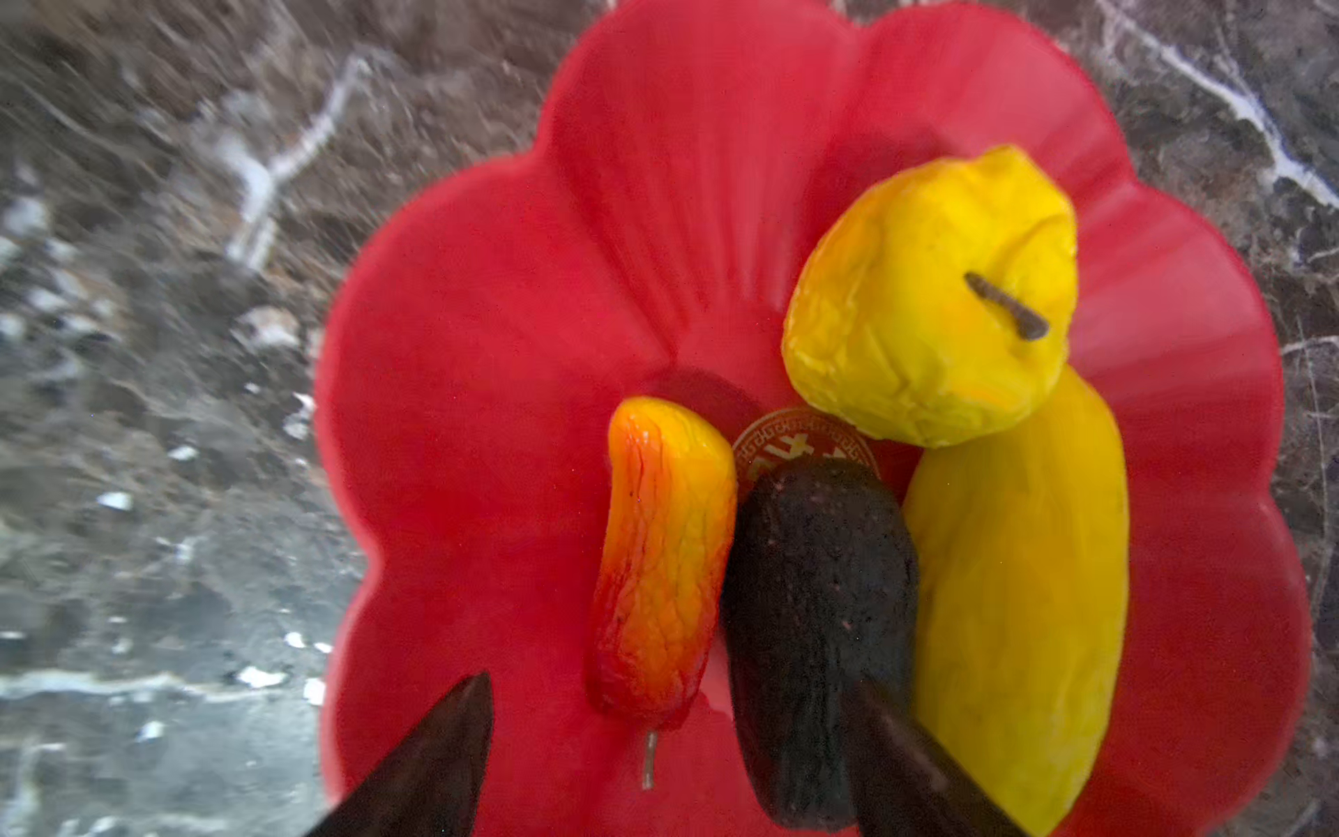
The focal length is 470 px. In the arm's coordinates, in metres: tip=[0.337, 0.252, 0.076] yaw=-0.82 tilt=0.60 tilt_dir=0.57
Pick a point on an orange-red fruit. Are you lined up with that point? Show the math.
Orange-red fruit: at (671, 503)
Going straight down, the gripper lands at: (650, 661)
Gap right in the picture ≈ 0.006 m
Gap up in the picture ≈ 0.036 m
Picture right, in the arm's axes = (cos(yaw), sin(yaw)) = (cos(-0.82), sin(-0.82)) = (0.682, -0.731)
Picture up, in the arm's axes = (-sin(yaw), cos(yaw)) = (0.731, 0.682)
Move = gap right · picture right + gap up · picture up = 0.006 · (0.682, -0.731) + 0.036 · (0.731, 0.682) = (0.030, 0.020) m
Target = tip + move = (0.337, 0.252) + (0.030, 0.020) = (0.367, 0.272) m
Distance to move = √(0.030² + 0.020²) = 0.036 m
Lined up (within 0.02 m)? 0.036 ≥ 0.02, so no
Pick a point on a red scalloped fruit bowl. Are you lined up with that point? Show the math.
Red scalloped fruit bowl: at (583, 274)
Going straight down, the gripper lands at: (650, 661)
Gap right in the picture ≈ -0.018 m
Gap up in the picture ≈ 0.093 m
Picture right, in the arm's axes = (cos(yaw), sin(yaw)) = (cos(-0.82), sin(-0.82)) = (0.682, -0.731)
Picture up, in the arm's axes = (-sin(yaw), cos(yaw)) = (0.731, 0.682)
Move = gap right · picture right + gap up · picture up = -0.018 · (0.682, -0.731) + 0.093 · (0.731, 0.682) = (0.056, 0.077) m
Target = tip + move = (0.337, 0.252) + (0.056, 0.077) = (0.393, 0.329) m
Distance to move = √(0.056² + 0.077²) = 0.095 m
Lined up (within 0.02 m)? 0.095 ≥ 0.02, so no
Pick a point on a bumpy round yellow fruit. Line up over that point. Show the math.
Bumpy round yellow fruit: at (936, 291)
Going straight down, the gripper lands at: (650, 661)
Gap right in the picture ≈ 0.060 m
Gap up in the picture ≈ 0.078 m
Picture right, in the arm's axes = (cos(yaw), sin(yaw)) = (cos(-0.82), sin(-0.82)) = (0.682, -0.731)
Picture up, in the arm's axes = (-sin(yaw), cos(yaw)) = (0.731, 0.682)
Move = gap right · picture right + gap up · picture up = 0.060 · (0.682, -0.731) + 0.078 · (0.731, 0.682) = (0.098, 0.009) m
Target = tip + move = (0.337, 0.252) + (0.098, 0.009) = (0.435, 0.261) m
Distance to move = √(0.098² + 0.009²) = 0.098 m
Lined up already (within 0.02 m)? 0.098 ≥ 0.02, so no
